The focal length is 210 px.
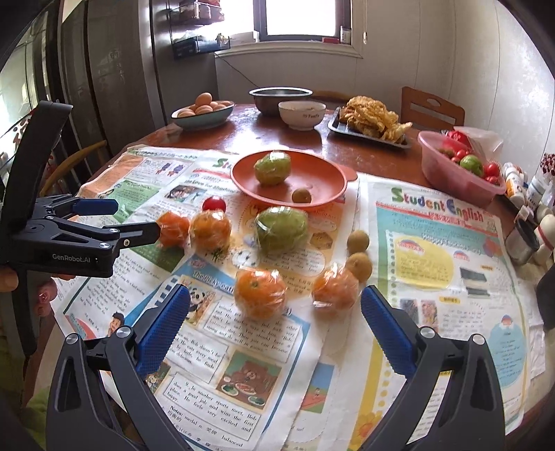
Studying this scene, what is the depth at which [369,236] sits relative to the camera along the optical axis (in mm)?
222

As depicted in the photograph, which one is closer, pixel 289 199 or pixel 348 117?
pixel 289 199

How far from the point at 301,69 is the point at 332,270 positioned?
130.2cm

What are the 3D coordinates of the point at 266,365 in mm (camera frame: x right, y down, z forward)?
(-6, 100, 133)

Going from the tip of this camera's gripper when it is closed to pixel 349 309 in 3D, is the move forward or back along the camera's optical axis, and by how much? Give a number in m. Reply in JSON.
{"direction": "forward", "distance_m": 0.034}

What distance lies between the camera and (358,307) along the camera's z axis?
164mm

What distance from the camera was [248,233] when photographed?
0.229m

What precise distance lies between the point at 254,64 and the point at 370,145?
1.079m

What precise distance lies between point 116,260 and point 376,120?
53.9 cm

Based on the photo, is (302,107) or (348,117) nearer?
(348,117)

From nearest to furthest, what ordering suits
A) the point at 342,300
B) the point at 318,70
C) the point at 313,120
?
the point at 342,300, the point at 313,120, the point at 318,70

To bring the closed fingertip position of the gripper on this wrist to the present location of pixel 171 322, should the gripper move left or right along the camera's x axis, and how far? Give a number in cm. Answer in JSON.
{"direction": "left", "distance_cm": 4.9}

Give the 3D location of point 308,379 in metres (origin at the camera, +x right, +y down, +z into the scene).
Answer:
(0.024, 0.108, 0.124)

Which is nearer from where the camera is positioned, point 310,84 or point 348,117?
point 348,117

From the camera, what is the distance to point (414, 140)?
47.3cm

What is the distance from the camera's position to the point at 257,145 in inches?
15.67

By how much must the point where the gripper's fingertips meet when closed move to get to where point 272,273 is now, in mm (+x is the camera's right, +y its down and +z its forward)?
(-3, -4, 25)

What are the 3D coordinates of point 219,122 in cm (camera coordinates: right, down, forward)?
(-14.9, -28.3, 50.3)

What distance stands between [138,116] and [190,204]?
0.851m

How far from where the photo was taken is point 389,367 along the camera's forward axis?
0.404ft

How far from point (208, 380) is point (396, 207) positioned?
289 mm

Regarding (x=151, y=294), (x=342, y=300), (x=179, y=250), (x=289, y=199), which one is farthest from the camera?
(x=289, y=199)

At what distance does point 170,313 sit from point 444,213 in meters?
0.341

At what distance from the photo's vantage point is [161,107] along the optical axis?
2.484 feet

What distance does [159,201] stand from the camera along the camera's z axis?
27.4cm

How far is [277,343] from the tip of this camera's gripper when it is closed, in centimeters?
5.3

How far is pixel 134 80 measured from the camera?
602 mm
